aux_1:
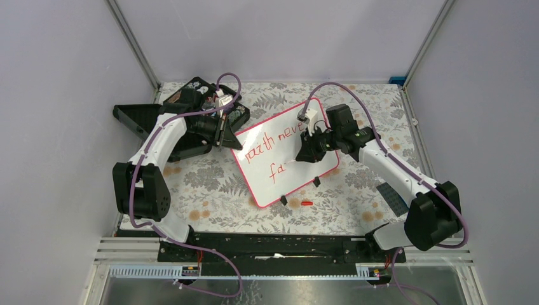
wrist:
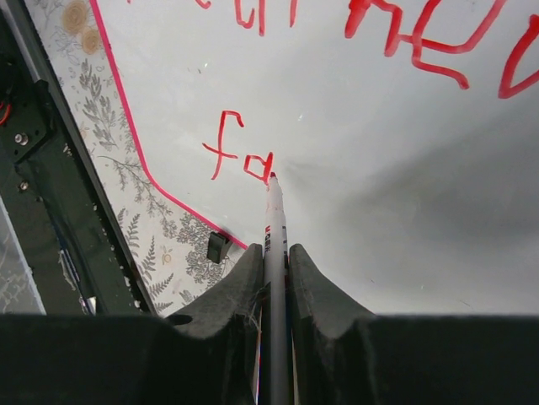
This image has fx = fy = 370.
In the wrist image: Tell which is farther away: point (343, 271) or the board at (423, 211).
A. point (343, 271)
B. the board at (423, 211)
A
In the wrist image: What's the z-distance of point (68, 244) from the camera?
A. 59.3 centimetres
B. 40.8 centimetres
B
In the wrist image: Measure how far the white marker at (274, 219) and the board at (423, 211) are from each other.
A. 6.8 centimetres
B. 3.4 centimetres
A
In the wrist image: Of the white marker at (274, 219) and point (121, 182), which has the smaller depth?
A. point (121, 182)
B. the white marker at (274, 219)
B
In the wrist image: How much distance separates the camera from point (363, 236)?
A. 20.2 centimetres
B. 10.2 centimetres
A
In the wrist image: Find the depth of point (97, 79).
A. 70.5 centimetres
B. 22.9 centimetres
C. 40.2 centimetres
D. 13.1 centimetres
C
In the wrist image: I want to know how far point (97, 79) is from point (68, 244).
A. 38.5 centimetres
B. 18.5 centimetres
B
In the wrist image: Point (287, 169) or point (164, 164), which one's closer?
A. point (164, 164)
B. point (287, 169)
B
